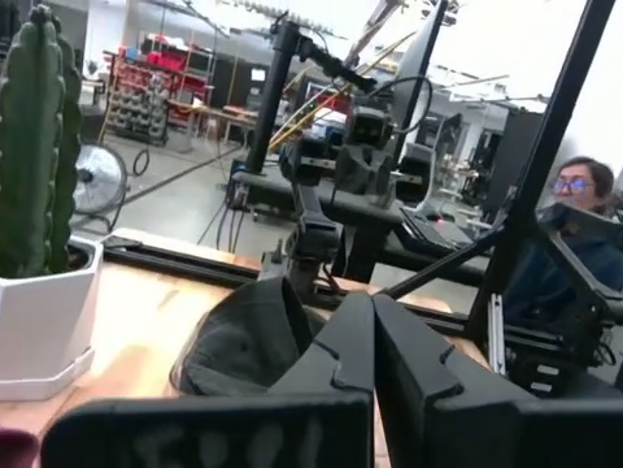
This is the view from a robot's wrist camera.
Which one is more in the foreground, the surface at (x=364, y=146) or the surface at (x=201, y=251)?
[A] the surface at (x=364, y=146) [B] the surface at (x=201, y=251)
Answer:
A
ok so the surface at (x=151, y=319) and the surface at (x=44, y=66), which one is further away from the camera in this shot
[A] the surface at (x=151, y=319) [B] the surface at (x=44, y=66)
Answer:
A
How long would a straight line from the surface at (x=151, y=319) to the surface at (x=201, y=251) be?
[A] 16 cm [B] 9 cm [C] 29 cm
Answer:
C
